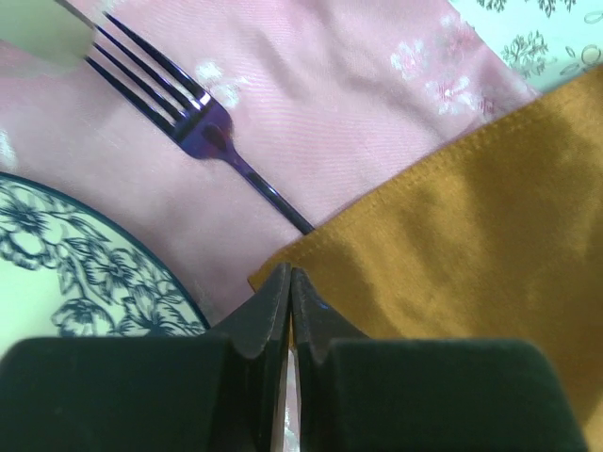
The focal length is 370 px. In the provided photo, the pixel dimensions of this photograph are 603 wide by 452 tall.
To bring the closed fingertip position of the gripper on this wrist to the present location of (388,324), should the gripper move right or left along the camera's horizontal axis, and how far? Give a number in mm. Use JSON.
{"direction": "right", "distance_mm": 42}

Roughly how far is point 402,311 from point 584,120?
101 millimetres

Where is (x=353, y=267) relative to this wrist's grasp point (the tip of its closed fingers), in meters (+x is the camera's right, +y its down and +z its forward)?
(0.026, -0.002, 0.005)

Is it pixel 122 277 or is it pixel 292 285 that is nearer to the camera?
pixel 292 285

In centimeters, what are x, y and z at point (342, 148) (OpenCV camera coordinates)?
(1.9, -3.2, 14.7)

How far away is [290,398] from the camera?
0.287 ft

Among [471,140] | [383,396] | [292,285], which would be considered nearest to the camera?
[383,396]

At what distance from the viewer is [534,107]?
0.442 ft

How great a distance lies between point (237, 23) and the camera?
13.7 centimetres

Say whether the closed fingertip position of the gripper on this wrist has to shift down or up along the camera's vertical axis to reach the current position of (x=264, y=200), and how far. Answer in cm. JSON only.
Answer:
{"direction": "up", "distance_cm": 3.0}

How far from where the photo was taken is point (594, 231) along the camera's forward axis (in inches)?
5.73

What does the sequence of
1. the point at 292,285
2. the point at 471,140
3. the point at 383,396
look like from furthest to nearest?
the point at 471,140 → the point at 292,285 → the point at 383,396

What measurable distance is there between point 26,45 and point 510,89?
0.151 m

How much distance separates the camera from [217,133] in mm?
147

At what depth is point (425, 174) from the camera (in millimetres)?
146

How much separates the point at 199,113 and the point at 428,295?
12.1cm

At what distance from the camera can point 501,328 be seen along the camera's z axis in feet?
0.519

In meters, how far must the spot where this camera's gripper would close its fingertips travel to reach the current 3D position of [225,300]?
0.032

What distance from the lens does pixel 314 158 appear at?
14.9cm

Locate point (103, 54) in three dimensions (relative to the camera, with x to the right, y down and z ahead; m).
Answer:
(-0.072, -0.066, 0.137)

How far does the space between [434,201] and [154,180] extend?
11.4cm

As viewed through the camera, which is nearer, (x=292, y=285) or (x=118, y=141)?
(x=292, y=285)

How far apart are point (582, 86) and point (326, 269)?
0.383ft

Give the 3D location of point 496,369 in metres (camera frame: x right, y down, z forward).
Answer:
(0.018, 0.012, 0.032)

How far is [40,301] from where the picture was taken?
153mm

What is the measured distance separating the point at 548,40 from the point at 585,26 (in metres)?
0.015
